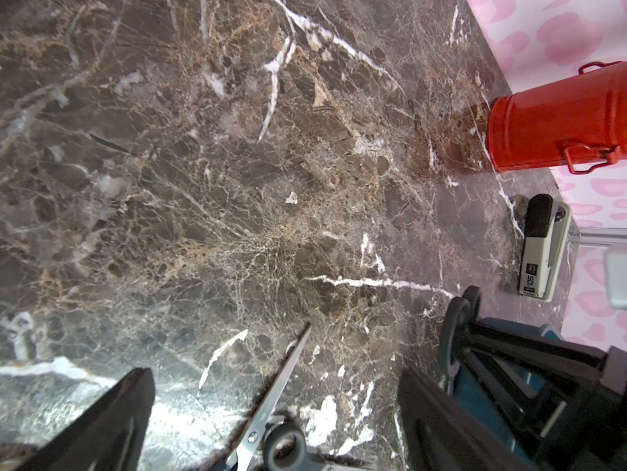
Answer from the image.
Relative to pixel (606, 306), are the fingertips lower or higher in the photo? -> Lower.
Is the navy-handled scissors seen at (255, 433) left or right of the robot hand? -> Left.
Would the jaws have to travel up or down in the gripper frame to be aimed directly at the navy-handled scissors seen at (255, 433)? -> Down.
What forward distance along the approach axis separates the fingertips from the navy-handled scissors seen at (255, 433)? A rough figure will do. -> 4 centimetres.
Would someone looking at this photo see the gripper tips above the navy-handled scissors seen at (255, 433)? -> Yes.
